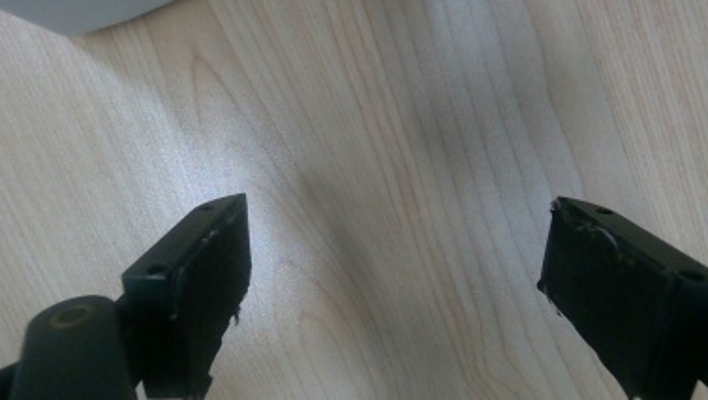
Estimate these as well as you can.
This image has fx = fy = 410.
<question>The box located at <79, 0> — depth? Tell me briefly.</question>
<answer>The box located at <79, 0> lies at roughly 0.111 m from the camera.</answer>
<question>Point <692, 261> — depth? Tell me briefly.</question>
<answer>Point <692, 261> lies at roughly 0.068 m from the camera.</answer>
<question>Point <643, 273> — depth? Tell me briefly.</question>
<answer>Point <643, 273> lies at roughly 0.069 m from the camera.</answer>
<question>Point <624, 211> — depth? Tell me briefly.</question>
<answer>Point <624, 211> lies at roughly 0.148 m from the camera.</answer>
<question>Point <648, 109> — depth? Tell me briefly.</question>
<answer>Point <648, 109> lies at roughly 0.145 m from the camera.</answer>
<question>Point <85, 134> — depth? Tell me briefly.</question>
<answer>Point <85, 134> lies at roughly 0.136 m from the camera.</answer>
